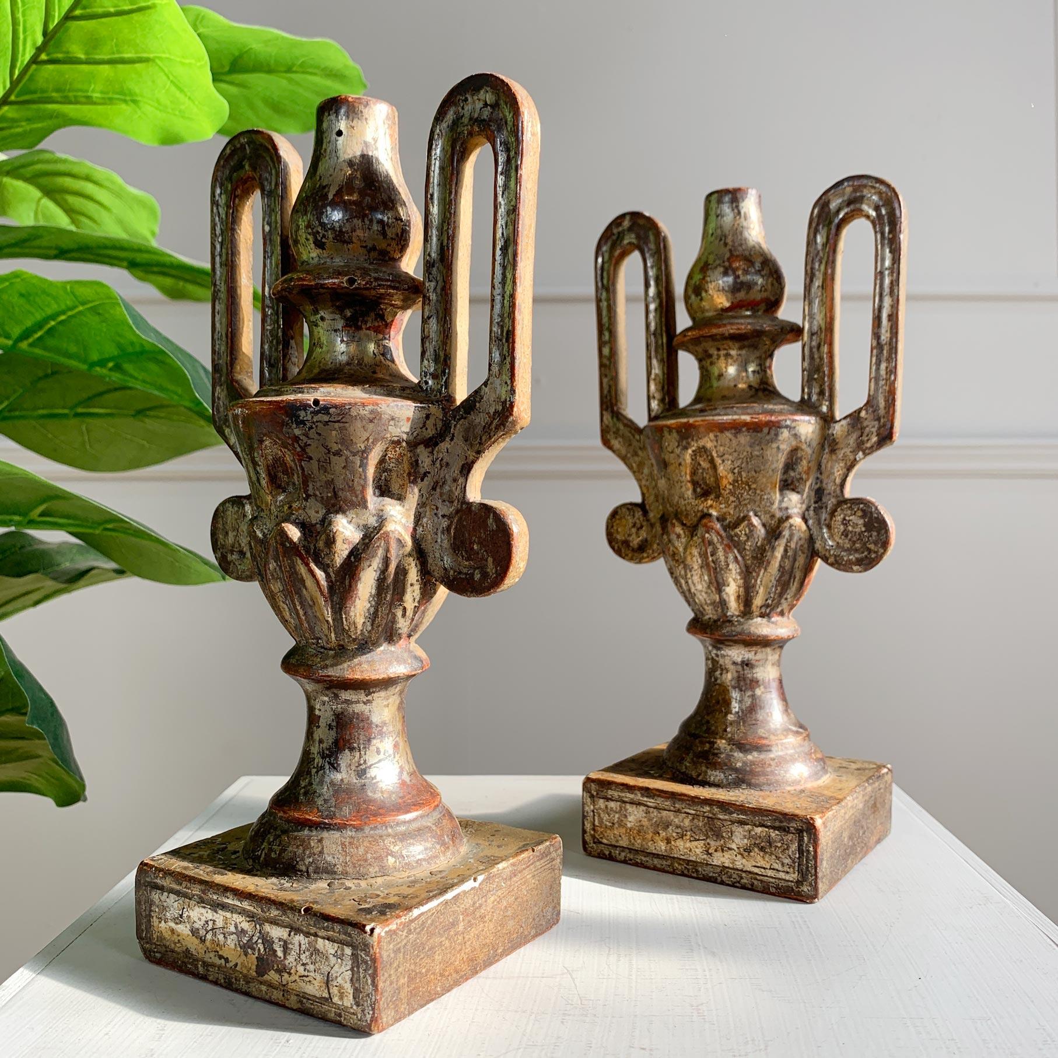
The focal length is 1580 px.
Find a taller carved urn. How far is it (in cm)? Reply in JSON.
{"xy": [366, 556], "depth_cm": 46.7}
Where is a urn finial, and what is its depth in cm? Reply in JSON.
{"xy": [356, 191], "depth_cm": 48.1}
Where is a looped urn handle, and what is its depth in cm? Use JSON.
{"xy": [503, 396], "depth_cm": 46.2}
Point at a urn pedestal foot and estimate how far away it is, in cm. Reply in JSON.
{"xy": [348, 921], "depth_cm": 43.7}
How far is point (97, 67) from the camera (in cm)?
56.1
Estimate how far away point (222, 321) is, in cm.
51.9
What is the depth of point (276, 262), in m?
0.516
